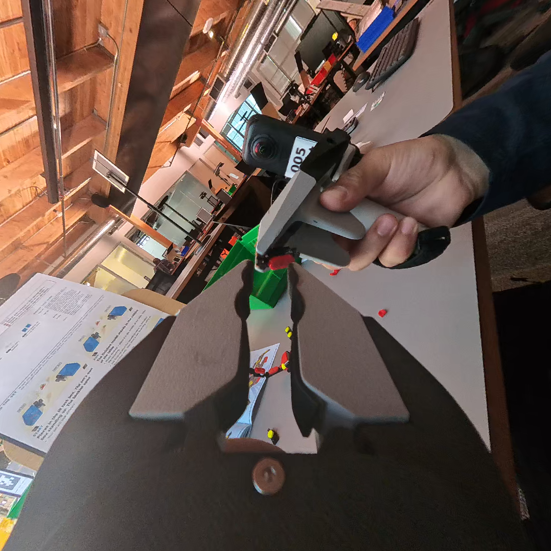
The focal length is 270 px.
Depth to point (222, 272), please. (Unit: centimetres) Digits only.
80.6
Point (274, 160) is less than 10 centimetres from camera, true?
No.
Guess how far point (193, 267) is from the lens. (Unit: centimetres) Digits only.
204.4
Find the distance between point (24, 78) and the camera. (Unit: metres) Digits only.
3.204
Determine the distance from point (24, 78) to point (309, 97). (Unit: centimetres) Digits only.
358.6
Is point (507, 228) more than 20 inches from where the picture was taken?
Yes.
